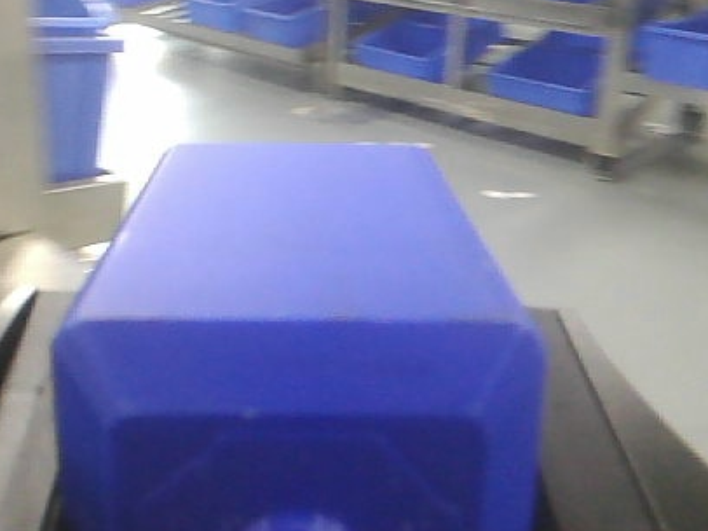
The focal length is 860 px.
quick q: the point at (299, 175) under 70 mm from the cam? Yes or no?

No.

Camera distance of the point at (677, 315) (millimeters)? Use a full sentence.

The point at (677, 315) has a depth from the camera of 3123 mm.

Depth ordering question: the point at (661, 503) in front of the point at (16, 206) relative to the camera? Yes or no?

Yes.

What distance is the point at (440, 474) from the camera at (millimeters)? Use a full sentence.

The distance from the camera to the point at (440, 474) is 77 mm.

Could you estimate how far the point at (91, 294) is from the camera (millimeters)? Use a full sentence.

In camera coordinates, the point at (91, 294) has a depth of 83 mm.

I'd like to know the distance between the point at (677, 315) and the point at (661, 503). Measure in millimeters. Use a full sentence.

In the real scene, the point at (677, 315) and the point at (661, 503) are separated by 3228 mm, point to point.

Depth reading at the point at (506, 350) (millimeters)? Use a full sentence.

Relative to the camera, the point at (506, 350) sits at a depth of 79 mm.

